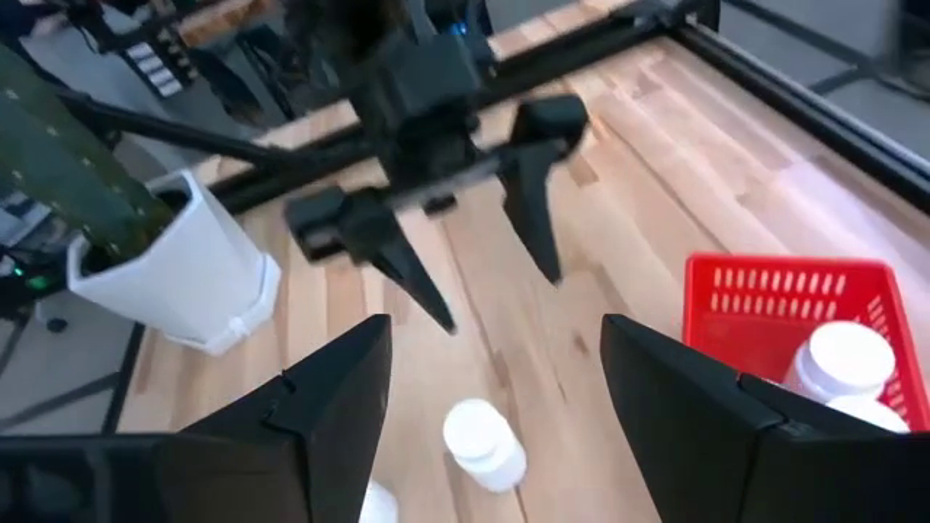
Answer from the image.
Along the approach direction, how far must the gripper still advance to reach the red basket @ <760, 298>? 20.3 cm.
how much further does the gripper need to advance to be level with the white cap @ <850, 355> 11.5 cm.
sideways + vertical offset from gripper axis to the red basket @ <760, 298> 19.8 cm right, 8.6 cm down.
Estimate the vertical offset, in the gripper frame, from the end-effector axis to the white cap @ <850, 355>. 7.7 cm down.
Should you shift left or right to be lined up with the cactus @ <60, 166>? Left.
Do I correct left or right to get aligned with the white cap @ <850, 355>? Right.
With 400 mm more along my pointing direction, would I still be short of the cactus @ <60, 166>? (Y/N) N.
